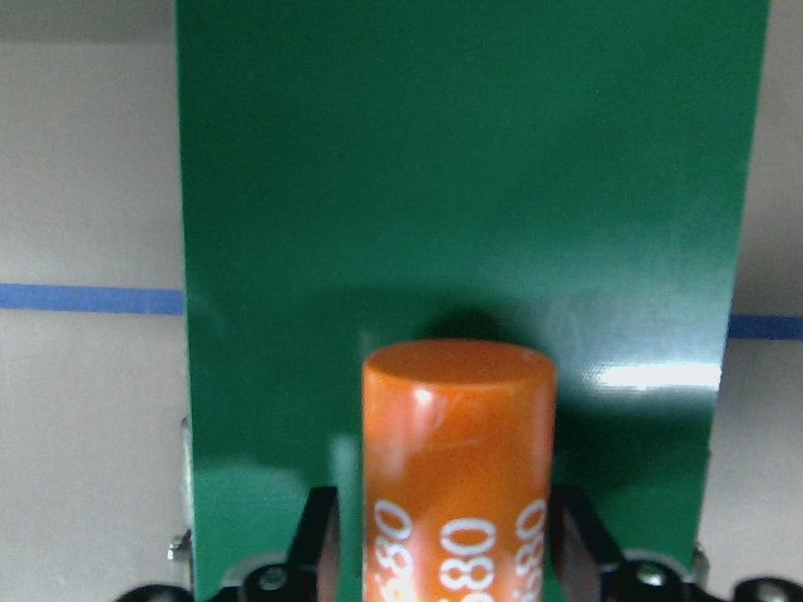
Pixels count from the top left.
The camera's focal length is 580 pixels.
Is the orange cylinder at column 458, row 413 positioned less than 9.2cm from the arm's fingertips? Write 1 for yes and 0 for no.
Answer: 1
